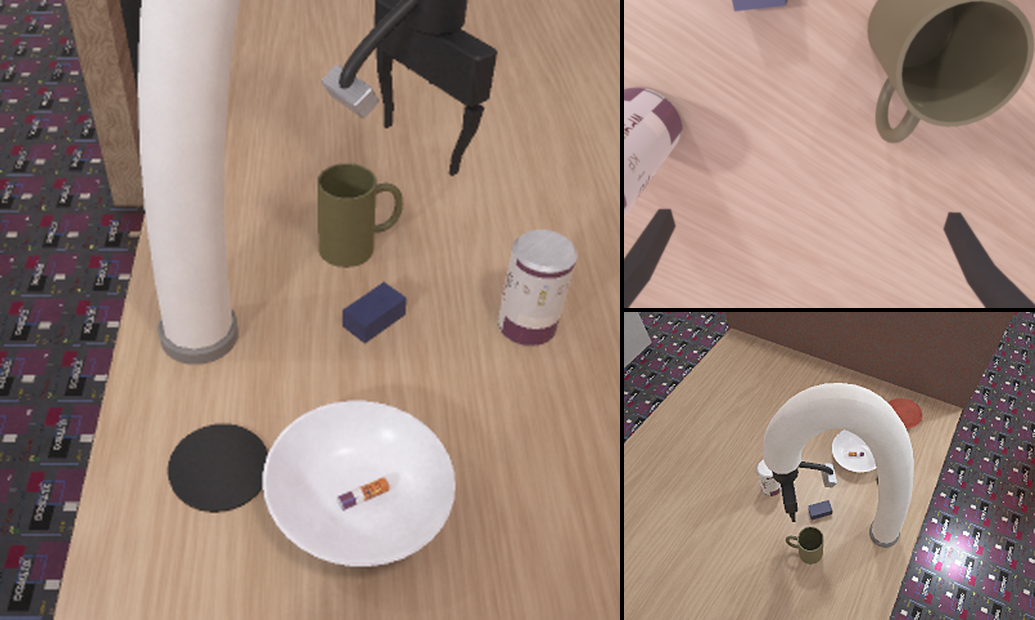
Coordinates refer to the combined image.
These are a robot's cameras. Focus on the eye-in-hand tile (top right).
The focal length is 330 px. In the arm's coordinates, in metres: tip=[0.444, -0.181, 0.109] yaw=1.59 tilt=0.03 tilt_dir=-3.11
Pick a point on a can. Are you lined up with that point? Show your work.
Can: at (628, 151)
Going straight down, the gripper lands at: (812, 70)
Offset right in the picture ≈ -0.124 m
Offset up in the picture ≈ -0.031 m
Picture right, in the arm's axes = (cos(yaw), sin(yaw)) = (cos(1.59), sin(1.59)) = (-0.019, 1.000)
Picture up, in the arm's axes = (-sin(yaw), cos(yaw)) = (-1.000, -0.019)
Move = offset right × picture right + offset up × picture up = -0.124 × (-0.019, 1.000) + (-0.031) × (-1.000, -0.019) = (0.033, -0.123) m
Target = tip + move = (0.444, -0.181) + (0.033, -0.123) = (0.477, -0.304) m
Length of the move = √(0.033² + (-0.123)²) = 0.127 m
Lined up (within 0.02 m)? 0.127 ≥ 0.02, so no
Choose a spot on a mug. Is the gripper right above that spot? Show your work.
Mug: at (946, 54)
Going straight down, the gripper lands at: (812, 70)
Offset right in the picture ≈ 0.105 m
Offset up in the picture ≈ 0.020 m
Picture right, in the arm's axes = (cos(yaw), sin(yaw)) = (cos(1.59), sin(1.59)) = (-0.019, 1.000)
Picture up, in the arm's axes = (-sin(yaw), cos(yaw)) = (-1.000, -0.019)
Move = offset right × picture right + offset up × picture up = 0.105 × (-0.019, 1.000) + 0.020 × (-1.000, -0.019) = (-0.022, 0.105) m
Target = tip + move = (0.444, -0.181) + (-0.022, 0.105) = (0.422, -0.076) m
Length of the move = √((-0.022)² + 0.105²) = 0.107 m
Lined up (within 0.02 m)? 0.107 ≥ 0.02, so no
